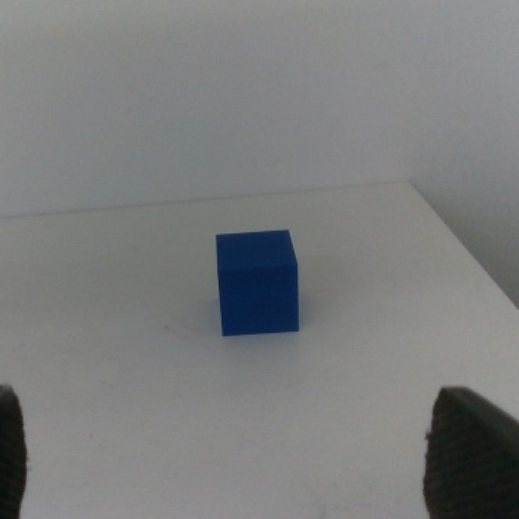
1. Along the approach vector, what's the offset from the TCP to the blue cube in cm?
Around 31.6 cm
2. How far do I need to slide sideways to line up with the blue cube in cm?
3.5 cm right
